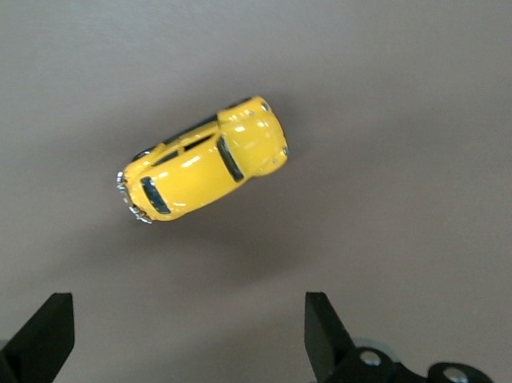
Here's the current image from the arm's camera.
Query: How far are you from the car? Measure from the fingertips.
Result: The gap is 8.7 cm.
